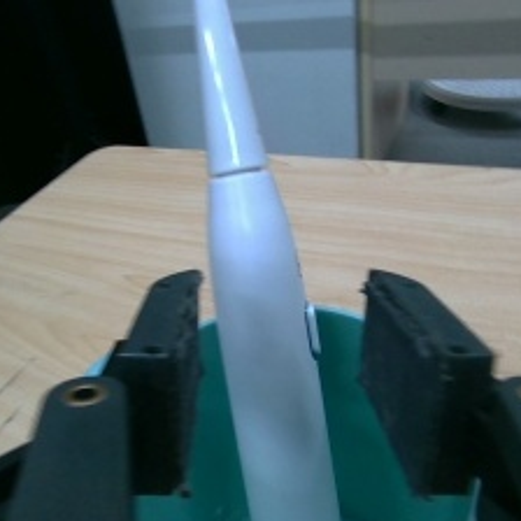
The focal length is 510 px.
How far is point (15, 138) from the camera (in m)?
1.266
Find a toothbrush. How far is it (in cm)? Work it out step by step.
Position in the image: (268, 329)
Endpoints: (215, 285), (298, 275)
Span in the image = √((298 − 215)² + (285 − 275)²) = 84 px
Actual span ≈ 2.1 cm
Depth = focal length × actual span / span in the image = 510 × 2.1 / 84 = 12.8 cm
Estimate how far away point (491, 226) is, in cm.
31.9
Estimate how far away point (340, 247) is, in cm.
32.7
